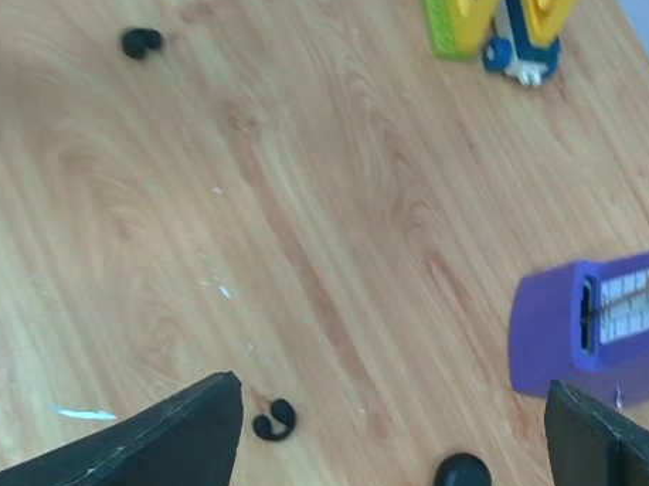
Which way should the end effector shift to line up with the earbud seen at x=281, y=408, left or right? left
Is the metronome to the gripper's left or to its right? right
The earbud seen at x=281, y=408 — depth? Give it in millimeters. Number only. 371
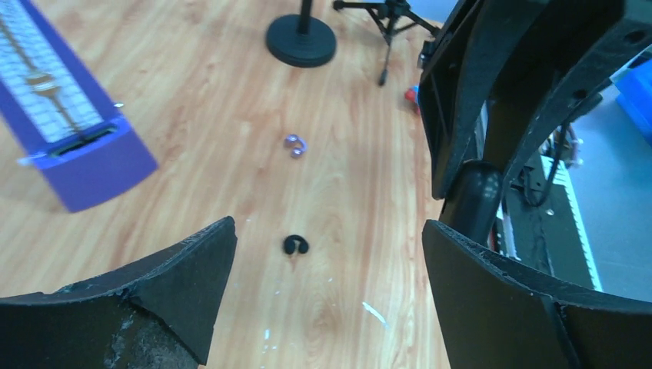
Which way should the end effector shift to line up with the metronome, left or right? left
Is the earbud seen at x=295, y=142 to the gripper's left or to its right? left
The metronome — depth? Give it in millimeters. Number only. 289
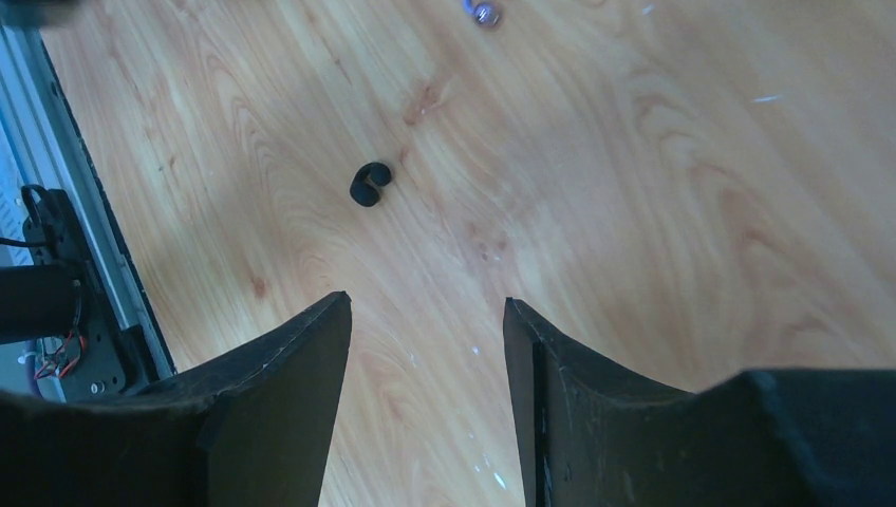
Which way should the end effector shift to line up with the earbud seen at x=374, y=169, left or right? left
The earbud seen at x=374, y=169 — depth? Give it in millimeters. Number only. 259
